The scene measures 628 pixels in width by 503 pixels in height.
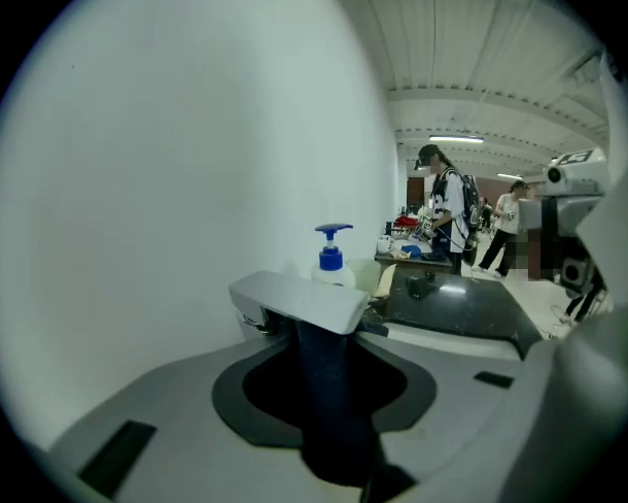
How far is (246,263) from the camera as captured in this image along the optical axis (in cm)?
18.4

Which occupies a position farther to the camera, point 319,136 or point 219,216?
point 319,136

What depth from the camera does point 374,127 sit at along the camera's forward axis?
77.4cm

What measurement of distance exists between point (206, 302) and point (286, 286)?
0.10 metres

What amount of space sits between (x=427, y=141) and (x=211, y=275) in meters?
4.70

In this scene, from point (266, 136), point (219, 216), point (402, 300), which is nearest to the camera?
point (219, 216)

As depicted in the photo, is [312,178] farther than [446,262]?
No

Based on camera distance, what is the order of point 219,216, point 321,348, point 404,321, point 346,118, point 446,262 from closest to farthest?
point 321,348, point 219,216, point 404,321, point 346,118, point 446,262

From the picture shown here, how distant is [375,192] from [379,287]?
0.66 metres

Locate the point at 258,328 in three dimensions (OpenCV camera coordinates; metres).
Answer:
(-0.039, 0.054, 0.100)

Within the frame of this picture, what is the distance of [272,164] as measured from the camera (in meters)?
0.20

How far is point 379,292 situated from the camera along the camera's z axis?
343mm

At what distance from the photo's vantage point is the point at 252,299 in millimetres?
93

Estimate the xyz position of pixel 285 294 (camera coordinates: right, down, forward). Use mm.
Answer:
(-21, 31, 110)

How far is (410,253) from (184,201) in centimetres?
103.4

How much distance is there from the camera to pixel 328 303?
0.10 m

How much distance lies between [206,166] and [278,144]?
0.390ft

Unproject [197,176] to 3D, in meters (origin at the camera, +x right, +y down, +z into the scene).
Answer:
(-0.111, -0.071, 0.120)

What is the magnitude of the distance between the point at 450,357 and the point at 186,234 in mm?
203

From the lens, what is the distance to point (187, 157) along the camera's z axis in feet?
0.35

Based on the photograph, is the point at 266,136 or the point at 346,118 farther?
the point at 346,118

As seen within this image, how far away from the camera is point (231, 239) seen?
0.533ft

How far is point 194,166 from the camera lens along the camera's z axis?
0.12 m
